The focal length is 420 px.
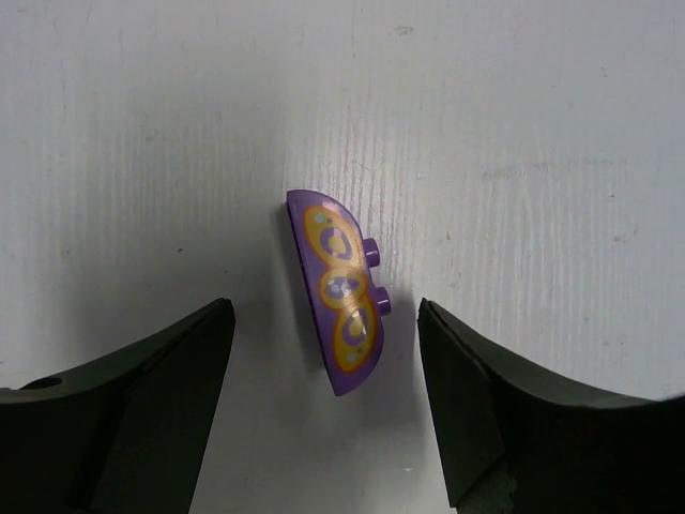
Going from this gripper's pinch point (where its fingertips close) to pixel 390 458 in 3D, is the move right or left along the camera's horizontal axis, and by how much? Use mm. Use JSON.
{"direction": "right", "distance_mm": 25}

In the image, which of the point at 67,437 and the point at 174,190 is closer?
the point at 67,437

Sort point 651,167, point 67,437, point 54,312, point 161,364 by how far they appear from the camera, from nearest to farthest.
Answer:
point 67,437, point 161,364, point 54,312, point 651,167

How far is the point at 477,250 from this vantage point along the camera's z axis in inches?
6.39

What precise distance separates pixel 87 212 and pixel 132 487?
9.9cm

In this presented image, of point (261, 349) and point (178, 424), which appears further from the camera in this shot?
point (261, 349)

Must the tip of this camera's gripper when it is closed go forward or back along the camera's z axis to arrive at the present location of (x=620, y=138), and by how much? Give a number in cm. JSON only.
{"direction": "forward", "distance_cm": 1.9}

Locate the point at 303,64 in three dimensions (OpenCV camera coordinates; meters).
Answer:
(-0.014, -0.072, 0.150)

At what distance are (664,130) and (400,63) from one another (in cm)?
11.4

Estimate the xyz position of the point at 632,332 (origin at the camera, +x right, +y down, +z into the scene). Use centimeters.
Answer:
(12.1, 2.9, 17.3)

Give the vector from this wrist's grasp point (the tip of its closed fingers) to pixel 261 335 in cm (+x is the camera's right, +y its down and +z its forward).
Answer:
(-2.3, 1.0, 0.3)

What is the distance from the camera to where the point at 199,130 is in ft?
0.481

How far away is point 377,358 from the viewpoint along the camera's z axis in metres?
0.127

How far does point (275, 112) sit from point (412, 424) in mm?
127

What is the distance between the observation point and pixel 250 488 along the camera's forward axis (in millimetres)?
154

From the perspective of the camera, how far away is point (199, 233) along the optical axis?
0.148 meters

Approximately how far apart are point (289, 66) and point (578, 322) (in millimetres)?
150

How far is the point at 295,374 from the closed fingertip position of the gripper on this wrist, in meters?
0.027

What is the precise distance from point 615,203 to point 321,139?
0.122m

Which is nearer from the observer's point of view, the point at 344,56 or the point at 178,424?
the point at 178,424

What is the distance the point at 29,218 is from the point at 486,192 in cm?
16.3

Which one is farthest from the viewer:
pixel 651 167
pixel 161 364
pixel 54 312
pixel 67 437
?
pixel 651 167

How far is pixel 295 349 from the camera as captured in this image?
15.4 centimetres

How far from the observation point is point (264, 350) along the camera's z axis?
153 mm

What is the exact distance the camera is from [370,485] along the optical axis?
0.525 ft

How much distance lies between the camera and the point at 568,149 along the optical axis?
6.53 inches

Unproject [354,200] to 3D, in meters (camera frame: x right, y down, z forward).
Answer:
(0.004, -0.023, 0.155)
